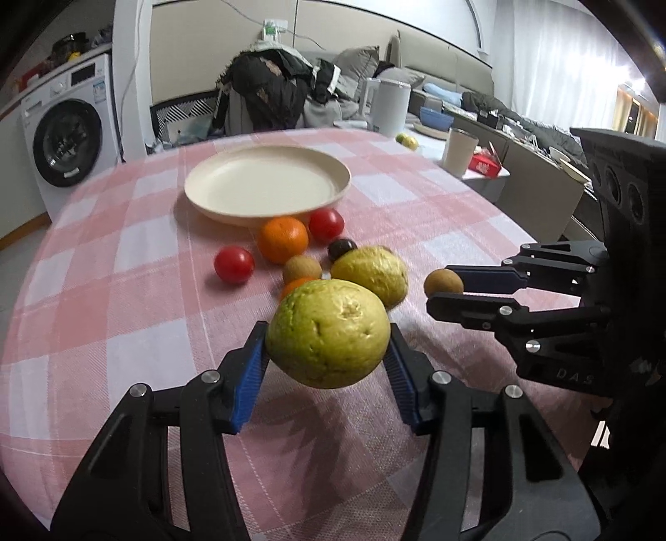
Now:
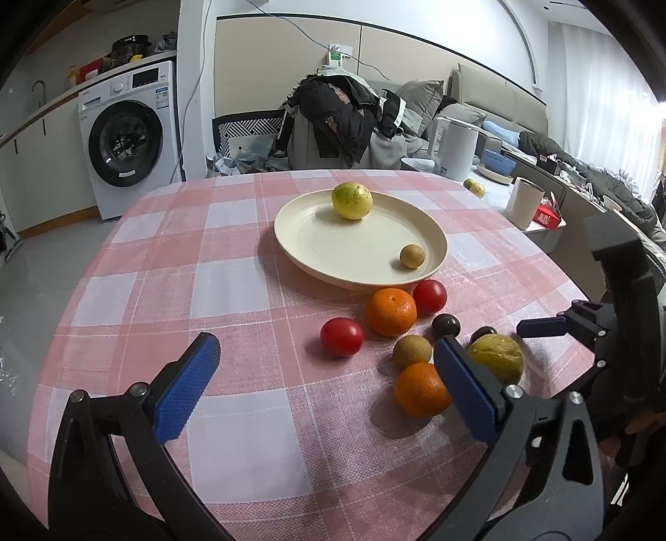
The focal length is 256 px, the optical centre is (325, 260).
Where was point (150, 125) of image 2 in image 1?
[90, 121]
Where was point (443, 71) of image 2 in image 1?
[381, 39]
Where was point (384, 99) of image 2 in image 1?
[318, 68]
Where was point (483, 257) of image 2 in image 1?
[398, 194]
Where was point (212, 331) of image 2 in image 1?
[129, 279]
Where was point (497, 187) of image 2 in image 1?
[435, 143]
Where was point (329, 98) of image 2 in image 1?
[260, 71]
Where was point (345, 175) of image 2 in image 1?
[265, 137]
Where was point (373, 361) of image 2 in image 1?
[267, 287]
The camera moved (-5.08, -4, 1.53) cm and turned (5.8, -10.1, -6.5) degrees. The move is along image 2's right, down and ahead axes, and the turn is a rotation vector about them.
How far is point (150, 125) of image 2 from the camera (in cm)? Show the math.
Match in image 1: (90, 121)
Lens distortion: too large to triangulate
Depth by eye ≈ 96.7 cm
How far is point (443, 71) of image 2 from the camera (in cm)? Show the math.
Match in image 1: (381, 39)
Lens distortion: too large to triangulate
Depth by eye ≈ 168.8 cm
